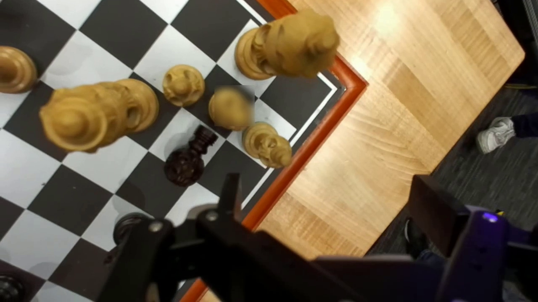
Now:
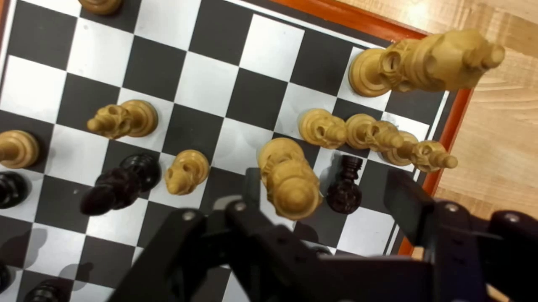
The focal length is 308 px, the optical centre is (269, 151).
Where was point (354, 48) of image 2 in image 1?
[250, 21]
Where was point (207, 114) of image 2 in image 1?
[57, 18]
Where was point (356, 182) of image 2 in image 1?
[204, 157]
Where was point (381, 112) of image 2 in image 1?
[254, 97]
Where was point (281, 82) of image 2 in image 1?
[161, 20]
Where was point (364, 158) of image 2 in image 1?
[221, 137]
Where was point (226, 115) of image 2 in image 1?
[80, 29]
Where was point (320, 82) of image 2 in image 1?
[204, 41]
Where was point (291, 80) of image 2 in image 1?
[172, 24]
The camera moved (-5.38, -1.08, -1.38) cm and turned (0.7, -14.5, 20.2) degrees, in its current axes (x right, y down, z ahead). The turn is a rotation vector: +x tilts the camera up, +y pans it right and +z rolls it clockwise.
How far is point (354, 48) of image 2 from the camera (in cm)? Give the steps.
In image 1: (250, 21)
Lens distortion: small
Without the rotation = (250, 21) rotated by (-0.7, 14.5, -20.2) degrees = (284, 26)
Disparity in x = 284 - 354 = -70 px
Pixels from centre = 284 - 269 = 15 px
Depth = (focal length * move right - pixels from centre * move ahead) / disparity = (308 * (-5.38) - 15 * (-1.38)) / (-70) = (-1657.04 - (-20.7)) / (-70) = -1636.34 / (-70) = 23.4 cm
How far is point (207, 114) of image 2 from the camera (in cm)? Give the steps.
In image 1: (57, 18)
Lens distortion: small
Without the rotation = (57, 18) rotated by (-0.7, 14.5, -20.2) degrees = (130, 98)
Disparity in x = 130 - 207 = -77 px
Pixels from centre = 130 - 269 = -139 px
Depth = (focal length * move right - pixels from centre * move ahead) / disparity = (308 * (-5.38) - (-139) * (-1.38)) / (-77) = (-1657.04 - 191.82) / (-77) = -1848.86 / (-77) = 24.0 cm
